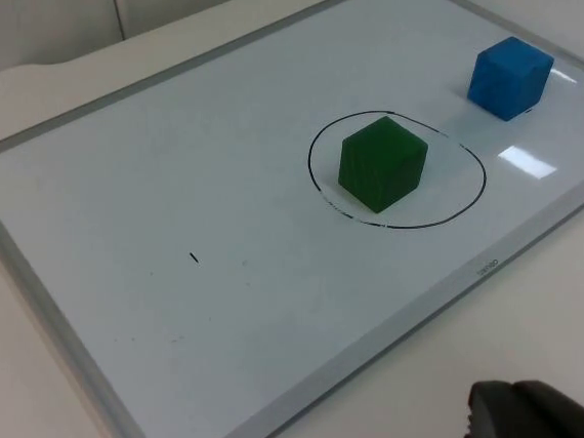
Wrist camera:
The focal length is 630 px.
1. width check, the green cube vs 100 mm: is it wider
No
